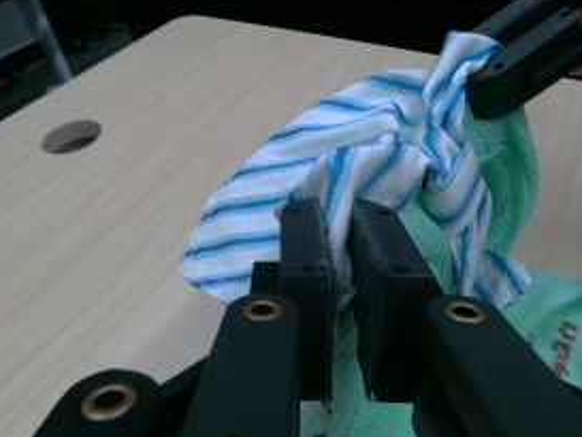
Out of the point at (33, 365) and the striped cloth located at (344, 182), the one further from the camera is the point at (33, 365).
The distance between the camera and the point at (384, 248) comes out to 9 centimetres.
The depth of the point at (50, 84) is 191 centimetres.
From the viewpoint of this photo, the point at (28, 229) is 32 centimetres away.
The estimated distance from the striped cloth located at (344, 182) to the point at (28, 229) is 27 centimetres.
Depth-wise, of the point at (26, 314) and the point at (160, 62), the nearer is the point at (26, 314).
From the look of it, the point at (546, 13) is 17 centimetres from the camera.
